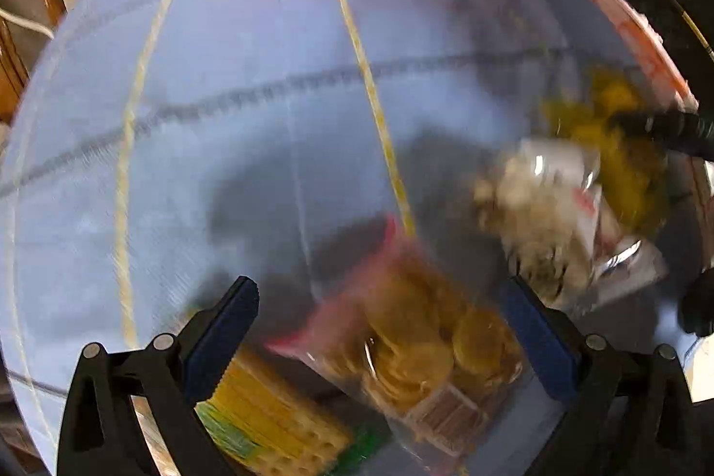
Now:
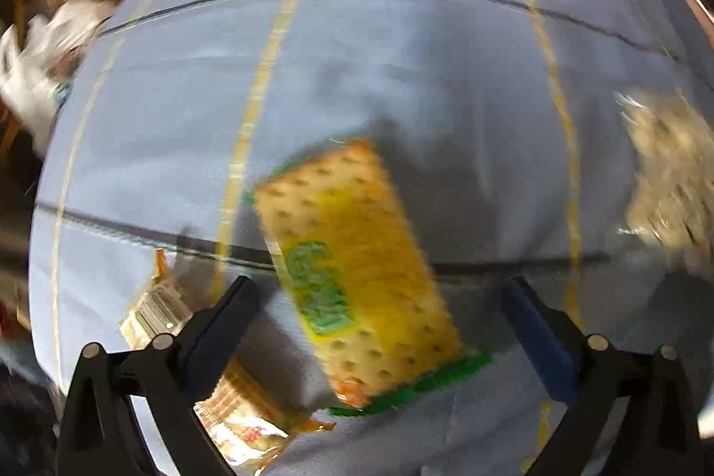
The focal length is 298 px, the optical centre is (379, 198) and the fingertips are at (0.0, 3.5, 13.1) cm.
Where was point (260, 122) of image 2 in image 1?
[133, 301]
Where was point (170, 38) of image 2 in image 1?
[45, 210]
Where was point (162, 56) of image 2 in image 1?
[44, 231]
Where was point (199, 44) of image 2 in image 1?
[68, 217]
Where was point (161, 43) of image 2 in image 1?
[40, 216]
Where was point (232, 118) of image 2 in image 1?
[112, 298]
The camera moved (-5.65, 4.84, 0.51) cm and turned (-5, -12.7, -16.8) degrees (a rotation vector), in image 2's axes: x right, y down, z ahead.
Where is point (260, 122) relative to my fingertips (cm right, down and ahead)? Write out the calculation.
In image 1: (133, 301)
Lens distortion: too large to triangulate
Depth by eye ~ 14.3 cm
Right of the camera ~ -6.1 cm
Down from the camera ~ -4.0 cm
Offset = (right, down, depth) - fingertips = (-6.1, -4.0, 14.3) - (0.0, 3.5, 13.1) = (-6.1, -7.5, 1.2) cm
Between the fingers? no
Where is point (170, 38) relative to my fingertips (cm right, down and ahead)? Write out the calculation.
In image 1: (45, 210)
Lens distortion: too large to triangulate
Depth by eye ~ 16.5 cm
Right of the camera ~ -16.3 cm
Down from the camera ~ -12.5 cm
Offset = (right, down, depth) - fingertips = (-16.3, -12.5, 16.5) - (0.0, 3.5, 13.1) = (-16.3, -16.0, 3.4) cm
Between the fingers? no
